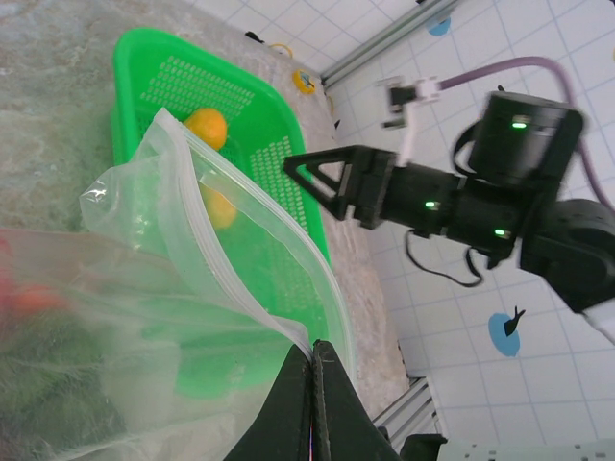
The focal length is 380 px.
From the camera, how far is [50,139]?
1.224ft

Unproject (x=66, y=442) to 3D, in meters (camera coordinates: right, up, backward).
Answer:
(-0.188, -0.165, -0.292)

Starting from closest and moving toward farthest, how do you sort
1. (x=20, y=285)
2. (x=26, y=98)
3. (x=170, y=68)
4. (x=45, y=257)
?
(x=20, y=285) → (x=45, y=257) → (x=26, y=98) → (x=170, y=68)

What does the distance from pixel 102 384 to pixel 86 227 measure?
0.499 feet

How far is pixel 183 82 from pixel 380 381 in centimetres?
57.8

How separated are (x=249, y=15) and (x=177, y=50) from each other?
34.3cm

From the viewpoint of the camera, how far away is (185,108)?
49.2cm

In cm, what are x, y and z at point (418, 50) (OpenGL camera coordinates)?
(24.2, 39.2, -80.6)

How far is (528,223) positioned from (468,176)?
58 mm

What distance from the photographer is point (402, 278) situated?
83.9 centimetres

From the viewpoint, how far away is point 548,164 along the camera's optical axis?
268 millimetres

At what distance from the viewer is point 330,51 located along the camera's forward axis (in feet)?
2.78

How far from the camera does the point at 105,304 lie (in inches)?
12.47

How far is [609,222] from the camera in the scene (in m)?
0.27

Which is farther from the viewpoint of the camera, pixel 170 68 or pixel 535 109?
pixel 170 68

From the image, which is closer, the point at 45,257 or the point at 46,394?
the point at 46,394

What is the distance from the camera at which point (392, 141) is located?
0.85 metres

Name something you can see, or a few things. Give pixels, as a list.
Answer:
- zipper [232, 279]
- bag [145, 318]
